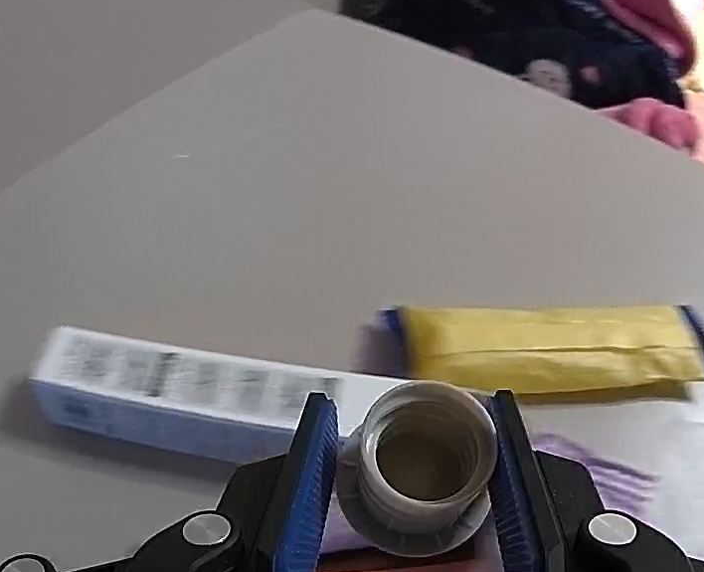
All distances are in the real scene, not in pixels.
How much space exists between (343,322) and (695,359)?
0.155 meters

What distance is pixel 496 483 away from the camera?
10.0 cm

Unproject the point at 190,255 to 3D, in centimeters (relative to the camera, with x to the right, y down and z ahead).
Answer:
(-7.4, -1.4, 27.2)

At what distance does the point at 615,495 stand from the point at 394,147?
0.220 m

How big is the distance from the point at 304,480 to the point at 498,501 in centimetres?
3.3

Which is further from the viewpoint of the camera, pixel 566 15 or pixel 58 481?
pixel 566 15

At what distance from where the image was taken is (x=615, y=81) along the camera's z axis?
1.597 ft

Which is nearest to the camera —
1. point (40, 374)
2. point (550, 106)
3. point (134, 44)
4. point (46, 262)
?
point (40, 374)

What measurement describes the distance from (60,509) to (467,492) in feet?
0.512

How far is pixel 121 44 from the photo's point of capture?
0.316 meters

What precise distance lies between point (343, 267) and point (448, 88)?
185 mm

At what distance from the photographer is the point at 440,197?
31.5cm

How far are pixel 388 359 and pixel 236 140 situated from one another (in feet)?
0.535

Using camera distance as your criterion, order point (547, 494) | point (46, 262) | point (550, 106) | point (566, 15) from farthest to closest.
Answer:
point (566, 15)
point (550, 106)
point (46, 262)
point (547, 494)

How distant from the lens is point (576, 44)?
0.491m

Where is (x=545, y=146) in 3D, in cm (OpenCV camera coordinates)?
(11.8, -8.6, 35.9)

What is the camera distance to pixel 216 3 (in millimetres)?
366

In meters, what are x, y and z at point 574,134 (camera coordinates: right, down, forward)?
(0.143, -0.099, 0.372)

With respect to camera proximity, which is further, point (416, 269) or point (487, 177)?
point (487, 177)

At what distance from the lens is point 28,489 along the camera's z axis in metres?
0.190

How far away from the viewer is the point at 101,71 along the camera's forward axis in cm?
31.3

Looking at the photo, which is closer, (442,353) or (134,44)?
(442,353)

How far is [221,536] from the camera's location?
0.078 meters
